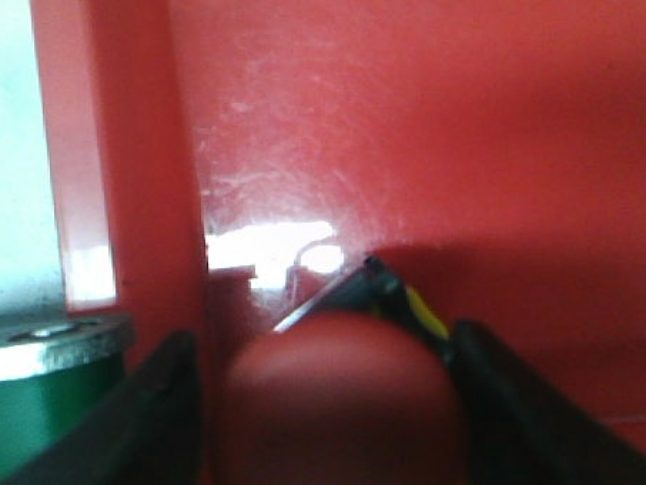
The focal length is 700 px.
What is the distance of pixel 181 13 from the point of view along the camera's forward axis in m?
0.182

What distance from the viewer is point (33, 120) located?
7.50 inches

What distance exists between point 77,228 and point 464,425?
0.094 m

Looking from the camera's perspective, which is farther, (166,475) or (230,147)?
(230,147)

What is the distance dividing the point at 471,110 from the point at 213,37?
70 millimetres

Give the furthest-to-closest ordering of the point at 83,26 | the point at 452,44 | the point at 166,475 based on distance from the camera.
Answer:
the point at 452,44
the point at 83,26
the point at 166,475

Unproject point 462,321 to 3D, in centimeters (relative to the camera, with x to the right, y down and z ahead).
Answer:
(2.4, 1.3, 12.2)

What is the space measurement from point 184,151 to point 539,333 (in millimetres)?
100

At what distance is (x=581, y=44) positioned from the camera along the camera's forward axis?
172mm

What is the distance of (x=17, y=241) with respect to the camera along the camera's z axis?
0.630 ft

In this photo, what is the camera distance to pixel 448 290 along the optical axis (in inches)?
6.99

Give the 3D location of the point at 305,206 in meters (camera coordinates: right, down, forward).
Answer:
(-0.004, -0.009, 0.181)

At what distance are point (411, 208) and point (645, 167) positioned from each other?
0.057 m

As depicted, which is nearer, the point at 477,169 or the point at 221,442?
the point at 221,442

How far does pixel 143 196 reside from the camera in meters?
0.166

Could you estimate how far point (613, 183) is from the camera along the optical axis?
6.80 inches

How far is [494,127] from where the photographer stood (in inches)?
6.92

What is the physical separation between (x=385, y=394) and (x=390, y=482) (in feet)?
0.038

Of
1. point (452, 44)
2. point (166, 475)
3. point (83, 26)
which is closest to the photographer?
point (166, 475)

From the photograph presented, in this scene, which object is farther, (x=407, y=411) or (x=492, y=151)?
(x=492, y=151)

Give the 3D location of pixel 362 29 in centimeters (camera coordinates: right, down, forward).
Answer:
(1.0, -5.5, 17.8)

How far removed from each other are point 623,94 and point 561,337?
2.42 inches

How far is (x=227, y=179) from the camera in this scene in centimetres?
18.3
